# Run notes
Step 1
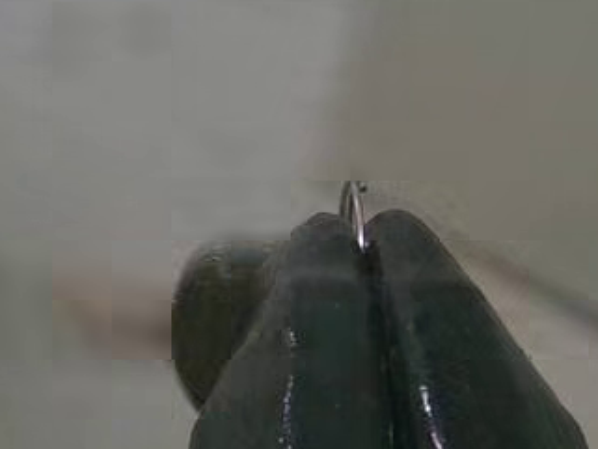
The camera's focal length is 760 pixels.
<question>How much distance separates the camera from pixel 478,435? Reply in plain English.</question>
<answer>Pixel 478,435 is at a depth of 0.062 metres.</answer>
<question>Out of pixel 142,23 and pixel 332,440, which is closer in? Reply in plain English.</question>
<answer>Of pixel 332,440 and pixel 142,23, the one nearer the lens is pixel 332,440.</answer>
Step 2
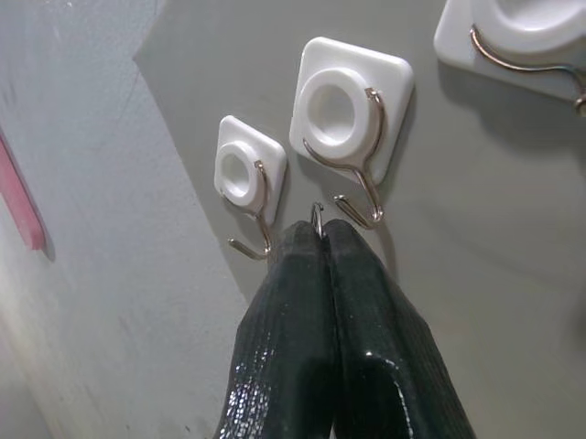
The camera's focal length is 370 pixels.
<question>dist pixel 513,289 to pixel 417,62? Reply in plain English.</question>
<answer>The segment joining pixel 513,289 and pixel 417,62 has a length of 0.070 metres.</answer>
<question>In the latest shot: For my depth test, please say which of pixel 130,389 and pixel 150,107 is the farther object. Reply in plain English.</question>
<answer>Between pixel 130,389 and pixel 150,107, the object deeper in the scene is pixel 130,389.</answer>
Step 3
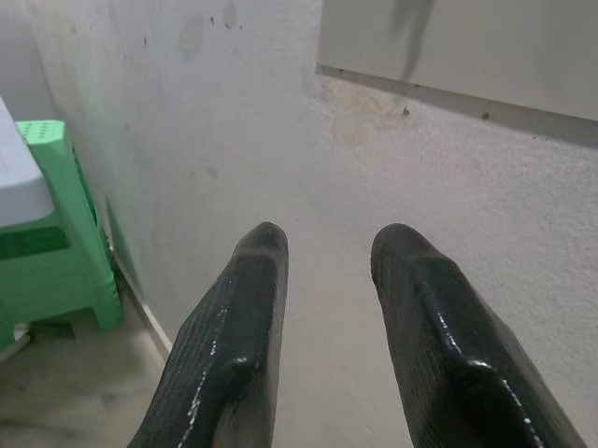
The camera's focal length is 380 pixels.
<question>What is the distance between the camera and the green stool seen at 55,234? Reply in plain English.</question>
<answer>The green stool seen at 55,234 sits 0.974 metres from the camera.</answer>
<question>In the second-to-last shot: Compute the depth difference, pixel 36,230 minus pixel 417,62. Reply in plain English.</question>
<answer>From the viewpoint, pixel 36,230 is farther than pixel 417,62 by approximately 0.387 metres.</answer>
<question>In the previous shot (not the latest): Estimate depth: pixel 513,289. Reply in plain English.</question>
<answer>Pixel 513,289 appears at a camera distance of 0.106 metres.</answer>
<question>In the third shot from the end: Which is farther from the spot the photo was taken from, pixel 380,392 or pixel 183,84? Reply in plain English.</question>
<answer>Comparing pixel 380,392 with pixel 183,84, the object at greater depth is pixel 183,84.</answer>
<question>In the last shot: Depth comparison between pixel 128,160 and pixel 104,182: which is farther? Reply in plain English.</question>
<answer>Measured from the camera, the farther of pixel 128,160 and pixel 104,182 is pixel 104,182.</answer>
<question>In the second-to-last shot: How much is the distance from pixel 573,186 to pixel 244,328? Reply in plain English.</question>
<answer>The estimated distance from pixel 244,328 to pixel 573,186 is 0.083 metres.</answer>
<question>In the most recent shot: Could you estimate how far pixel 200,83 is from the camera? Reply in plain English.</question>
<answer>The depth at pixel 200,83 is 0.465 metres.</answer>
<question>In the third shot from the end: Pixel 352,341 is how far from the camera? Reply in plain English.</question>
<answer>The estimated depth of pixel 352,341 from the camera is 0.070 metres.</answer>
